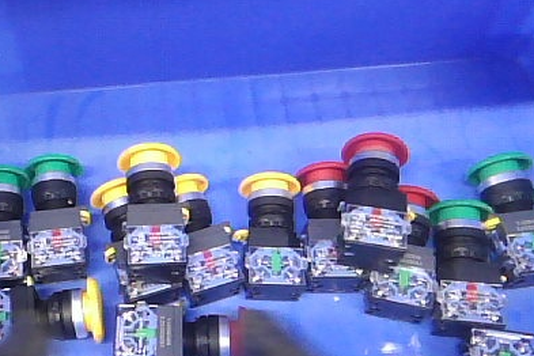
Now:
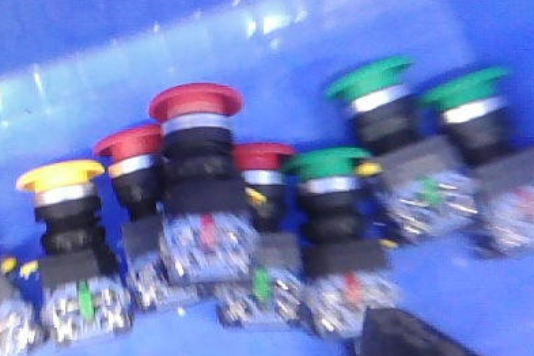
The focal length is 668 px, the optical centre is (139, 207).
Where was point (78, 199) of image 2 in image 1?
[282, 196]
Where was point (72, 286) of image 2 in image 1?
[269, 249]
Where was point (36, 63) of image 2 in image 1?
[260, 124]
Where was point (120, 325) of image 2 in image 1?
[296, 283]
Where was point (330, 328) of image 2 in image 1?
[452, 316]
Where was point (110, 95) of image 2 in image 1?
[308, 152]
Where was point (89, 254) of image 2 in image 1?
[283, 232]
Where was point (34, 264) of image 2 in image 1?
[245, 230]
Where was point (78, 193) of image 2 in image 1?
[281, 194]
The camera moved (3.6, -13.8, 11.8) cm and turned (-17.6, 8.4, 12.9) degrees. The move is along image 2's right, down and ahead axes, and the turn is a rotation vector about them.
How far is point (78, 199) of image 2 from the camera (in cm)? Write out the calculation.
Same point in image 1: (282, 196)
Lens distortion: small
With the camera's turn undone = (282, 196) rotated by (17.6, -8.4, -12.9) degrees = (157, -36)
Disparity in y = -36 - 199 = -235 px
Pixels from centre = -36 - 207 = -243 px
Depth = (focal length * move down - pixels from centre * move ahead) / disparity = (668 * (-13.8) - (-243) * 11.8) / (-235) = (-9218.4 - (-2867.4)) / (-235) = -6351 / (-235) = 27.0 cm
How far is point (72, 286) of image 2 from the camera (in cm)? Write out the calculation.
Same point in image 1: (269, 249)
Lens distortion: small
With the camera's turn undone = (269, 249) rotated by (17.6, -8.4, -12.9) degrees = (155, 23)
Disparity in y = 23 - 286 = -263 px
Pixels from centre = 23 - 207 = -184 px
Depth = (focal length * move down - pixels from centre * move ahead) / disparity = (668 * (-13.8) - (-184) * 11.8) / (-263) = (-9218.4 - (-2171.2)) / (-263) = -7047.2 / (-263) = 26.8 cm
